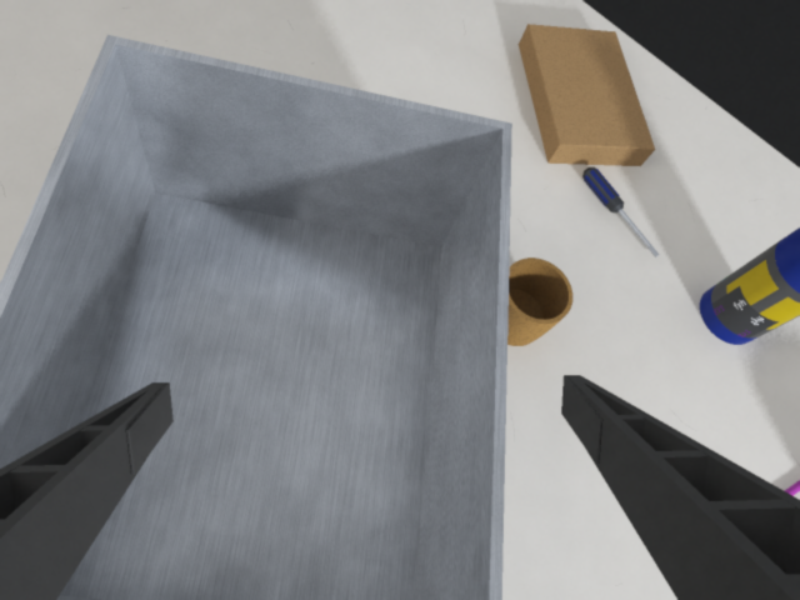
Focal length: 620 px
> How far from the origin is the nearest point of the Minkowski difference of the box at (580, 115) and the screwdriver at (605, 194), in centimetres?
0.9
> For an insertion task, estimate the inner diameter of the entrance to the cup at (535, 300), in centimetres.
4.3
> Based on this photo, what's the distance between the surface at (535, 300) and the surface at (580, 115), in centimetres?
17.6
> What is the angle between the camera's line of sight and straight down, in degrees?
28
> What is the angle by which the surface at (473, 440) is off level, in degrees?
90
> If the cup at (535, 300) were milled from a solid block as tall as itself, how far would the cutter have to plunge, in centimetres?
4.0
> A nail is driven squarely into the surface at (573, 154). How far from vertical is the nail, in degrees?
90
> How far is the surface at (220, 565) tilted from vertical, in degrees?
90
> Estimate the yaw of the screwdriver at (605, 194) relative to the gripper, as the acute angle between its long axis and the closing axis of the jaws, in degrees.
59
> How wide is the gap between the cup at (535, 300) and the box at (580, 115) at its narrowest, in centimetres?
12.8
